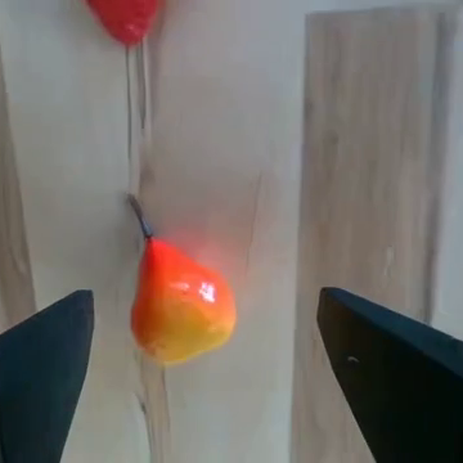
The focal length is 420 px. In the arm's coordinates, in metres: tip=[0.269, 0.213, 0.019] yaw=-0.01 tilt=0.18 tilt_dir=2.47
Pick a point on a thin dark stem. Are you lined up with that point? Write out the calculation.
Thin dark stem: at (140, 217)
Where the gripper would land: (214, 297)
Error right in the picture: about -0.024 m
Error up in the picture: about 0.017 m
Picture right, in the arm's axes = (cos(yaw), sin(yaw)) = (cos(-0.01), sin(-0.01)) = (1.000, -0.010)
Picture up, in the arm's axes = (-sin(yaw), cos(yaw)) = (0.010, 1.000)
Move = error right * picture right + error up * picture up = -0.024 * (1.000, -0.010) + 0.017 * (0.010, 1.000) = (-0.024, 0.017) m
New position = tip + move = (0.269, 0.213) + (-0.024, 0.017) = (0.245, 0.230) m
Distance to move = sqrt((-0.024)^2 + 0.017^2) = 0.029 m
Lined up (within 0.02 m)? 0.029 >= 0.02, so no
